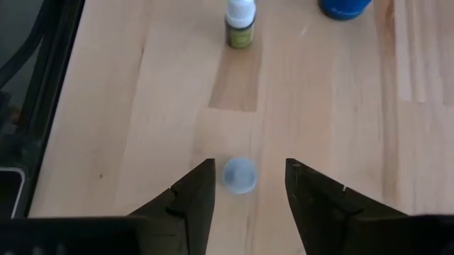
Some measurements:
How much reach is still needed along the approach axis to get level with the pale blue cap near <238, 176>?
21 millimeters
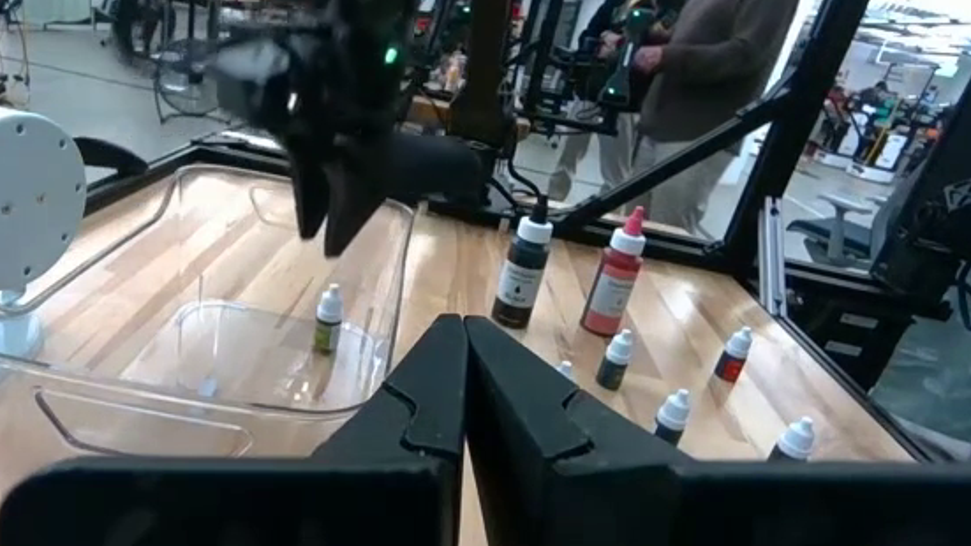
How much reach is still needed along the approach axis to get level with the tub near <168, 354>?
240 millimeters
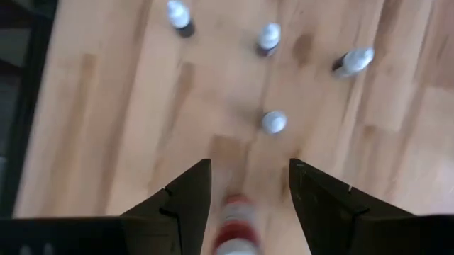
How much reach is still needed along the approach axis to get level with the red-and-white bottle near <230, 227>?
31 millimeters
